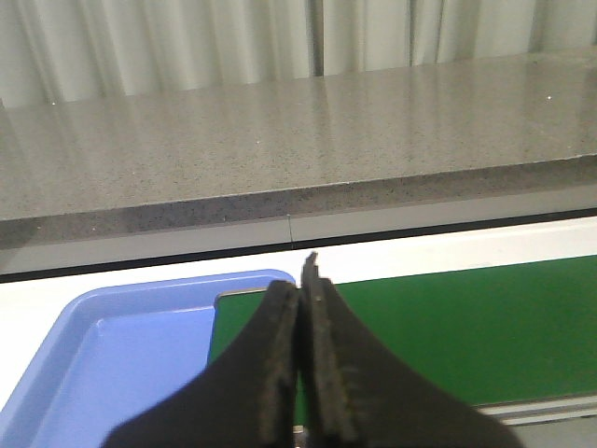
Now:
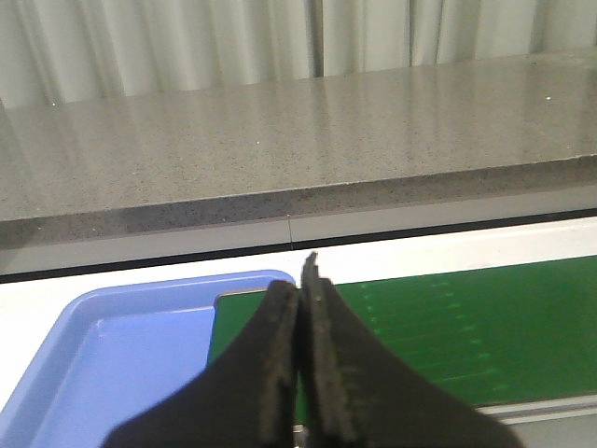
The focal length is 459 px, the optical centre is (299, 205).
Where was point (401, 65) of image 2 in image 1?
[401, 65]
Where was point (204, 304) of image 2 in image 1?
[204, 304]
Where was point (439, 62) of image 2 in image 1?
[440, 61]
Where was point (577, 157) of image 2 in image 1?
[578, 156]
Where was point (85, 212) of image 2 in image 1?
[84, 211]
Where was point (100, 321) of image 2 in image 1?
[100, 321]
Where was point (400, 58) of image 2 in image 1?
[400, 57]
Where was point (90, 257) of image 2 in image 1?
[90, 256]
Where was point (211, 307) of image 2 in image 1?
[211, 307]
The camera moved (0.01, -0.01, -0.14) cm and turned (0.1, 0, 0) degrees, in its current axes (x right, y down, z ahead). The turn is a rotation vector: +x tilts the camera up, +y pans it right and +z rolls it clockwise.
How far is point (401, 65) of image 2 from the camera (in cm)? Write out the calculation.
Same point in image 1: (401, 65)
Lens distortion: small
Without the rotation = (401, 65) rotated by (-0.1, 0, 0) degrees = (401, 66)
Parallax in y = 66 - 65 = 1 px, too small to triangulate
Depth by eye ≈ 115.8 cm
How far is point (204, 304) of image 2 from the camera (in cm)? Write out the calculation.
Same point in image 1: (204, 304)
Lens distortion: small
Without the rotation = (204, 304) rotated by (-0.1, 0, 0) degrees = (204, 305)
Parallax in y = 305 - 304 = 1 px, too small to triangulate
Depth by eye ≈ 54.1 cm
